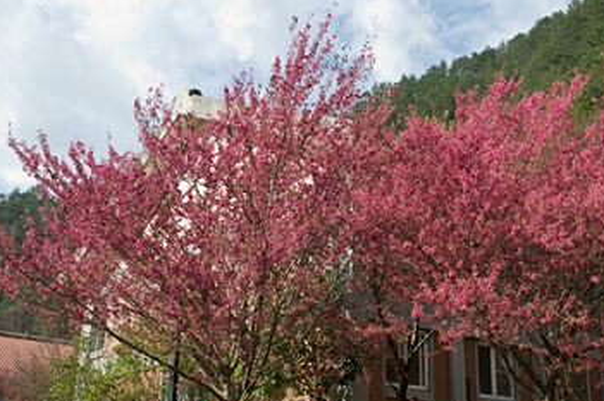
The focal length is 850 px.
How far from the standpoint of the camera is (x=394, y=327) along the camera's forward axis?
588 inches

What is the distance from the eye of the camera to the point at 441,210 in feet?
43.8

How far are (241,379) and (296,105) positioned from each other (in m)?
4.21

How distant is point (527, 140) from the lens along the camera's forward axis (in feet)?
46.5

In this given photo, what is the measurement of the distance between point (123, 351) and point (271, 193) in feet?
31.5

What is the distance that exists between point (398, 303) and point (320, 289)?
3157 millimetres

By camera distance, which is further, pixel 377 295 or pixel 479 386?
pixel 479 386

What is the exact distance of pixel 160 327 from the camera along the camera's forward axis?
42.3ft

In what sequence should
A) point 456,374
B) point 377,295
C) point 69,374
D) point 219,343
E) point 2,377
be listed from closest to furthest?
point 219,343
point 377,295
point 456,374
point 69,374
point 2,377

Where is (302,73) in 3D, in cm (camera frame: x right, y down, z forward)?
(0, -204, 1360)

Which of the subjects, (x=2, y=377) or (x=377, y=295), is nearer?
(x=377, y=295)

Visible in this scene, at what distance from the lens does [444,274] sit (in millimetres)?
13042

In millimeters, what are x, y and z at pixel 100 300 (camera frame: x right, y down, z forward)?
(-2902, 1436, 12814)

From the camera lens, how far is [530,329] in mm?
12657

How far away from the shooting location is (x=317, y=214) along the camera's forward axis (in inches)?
499

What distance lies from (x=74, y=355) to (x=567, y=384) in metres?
16.9

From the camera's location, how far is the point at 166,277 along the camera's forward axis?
477 inches

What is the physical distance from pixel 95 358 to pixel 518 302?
52.1 feet

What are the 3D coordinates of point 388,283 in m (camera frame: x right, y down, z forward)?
(1.49, 1.42, 14.77)

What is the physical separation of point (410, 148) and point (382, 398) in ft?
20.9

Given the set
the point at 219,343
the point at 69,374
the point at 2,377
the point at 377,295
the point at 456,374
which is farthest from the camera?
the point at 2,377

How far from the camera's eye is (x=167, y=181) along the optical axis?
42.2 feet
